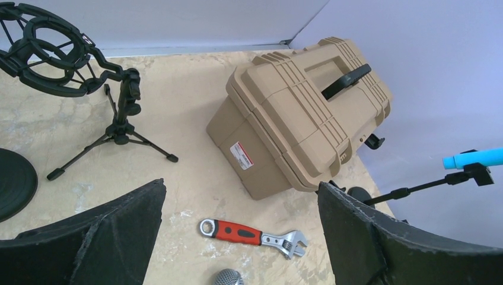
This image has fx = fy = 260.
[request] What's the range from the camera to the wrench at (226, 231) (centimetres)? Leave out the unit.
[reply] 49.1
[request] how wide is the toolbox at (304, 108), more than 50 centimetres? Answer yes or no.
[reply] No.
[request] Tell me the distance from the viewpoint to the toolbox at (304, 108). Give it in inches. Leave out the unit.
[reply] 17.1
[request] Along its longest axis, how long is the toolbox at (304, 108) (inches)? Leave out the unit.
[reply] 13.9
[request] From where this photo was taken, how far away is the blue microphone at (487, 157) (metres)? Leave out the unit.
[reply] 0.488
